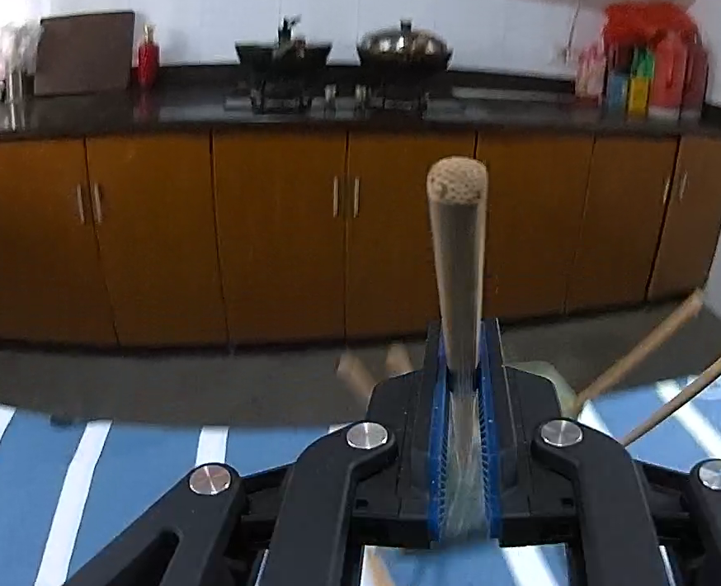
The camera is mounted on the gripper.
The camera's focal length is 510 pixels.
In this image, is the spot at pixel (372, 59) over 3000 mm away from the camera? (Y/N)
N
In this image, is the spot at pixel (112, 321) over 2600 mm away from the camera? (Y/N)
N
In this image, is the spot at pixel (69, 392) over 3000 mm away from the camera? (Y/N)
N
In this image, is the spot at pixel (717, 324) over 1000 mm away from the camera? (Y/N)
Y
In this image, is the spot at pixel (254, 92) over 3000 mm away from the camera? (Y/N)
N
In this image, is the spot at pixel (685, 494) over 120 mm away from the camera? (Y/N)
N
